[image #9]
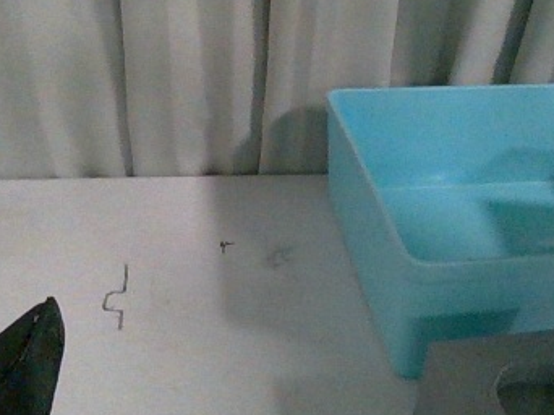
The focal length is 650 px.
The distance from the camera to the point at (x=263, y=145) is 61.0 cm.
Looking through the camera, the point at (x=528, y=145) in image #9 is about 61.1 cm away.
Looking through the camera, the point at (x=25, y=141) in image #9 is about 57.8 cm away.
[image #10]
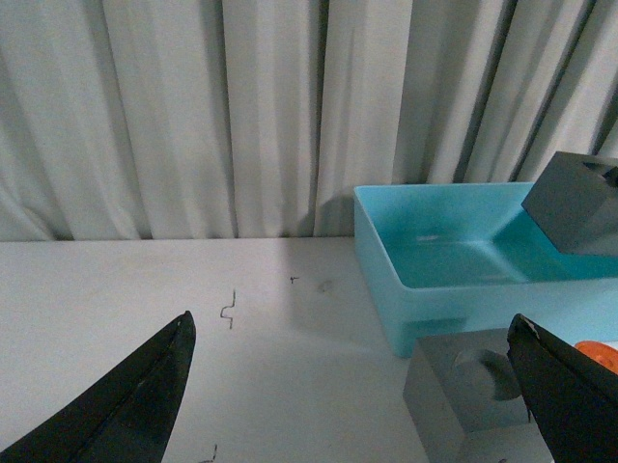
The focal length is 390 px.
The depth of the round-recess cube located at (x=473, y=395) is 28.3 cm.
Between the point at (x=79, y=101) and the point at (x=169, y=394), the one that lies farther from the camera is the point at (x=79, y=101).
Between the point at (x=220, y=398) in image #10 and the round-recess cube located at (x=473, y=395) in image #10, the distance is 23.1 cm.
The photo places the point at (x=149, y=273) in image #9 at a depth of 50.4 cm.
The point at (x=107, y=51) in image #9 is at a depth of 53.6 cm.
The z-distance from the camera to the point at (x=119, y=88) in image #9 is 56.1 cm.
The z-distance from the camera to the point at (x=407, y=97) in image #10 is 52.0 cm.
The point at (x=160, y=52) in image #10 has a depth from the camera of 45.2 cm.
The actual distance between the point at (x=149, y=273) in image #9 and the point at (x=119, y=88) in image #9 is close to 17.1 cm.
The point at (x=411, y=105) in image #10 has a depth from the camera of 52.7 cm.
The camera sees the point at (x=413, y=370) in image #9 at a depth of 42.1 cm.
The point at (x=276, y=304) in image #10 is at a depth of 49.2 cm.
